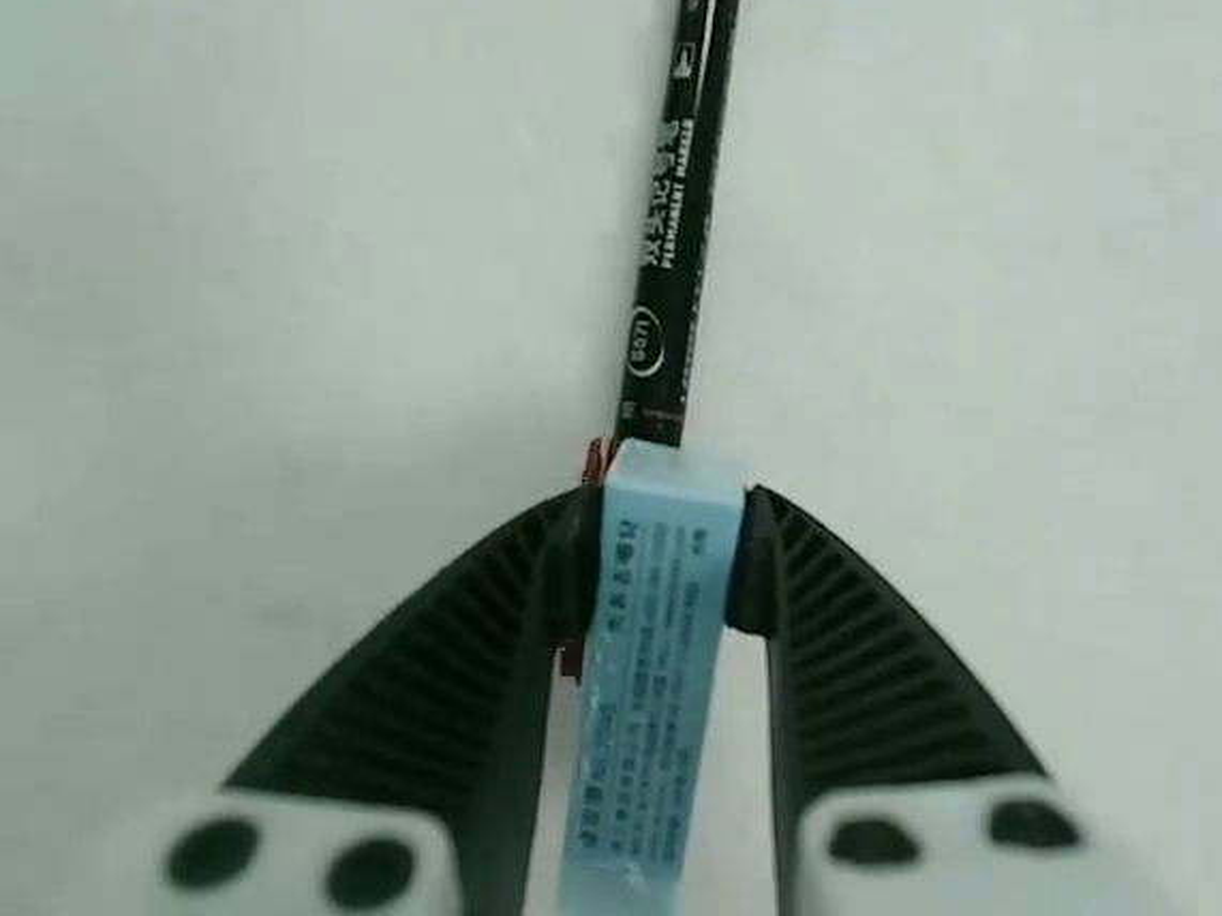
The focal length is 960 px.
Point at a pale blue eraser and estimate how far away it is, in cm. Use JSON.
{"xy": [647, 683], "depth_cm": 13.0}
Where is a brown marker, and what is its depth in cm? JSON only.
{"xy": [681, 210], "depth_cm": 16.1}
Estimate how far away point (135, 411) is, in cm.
17.0
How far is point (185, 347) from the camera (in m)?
0.171
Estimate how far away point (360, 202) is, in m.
0.173
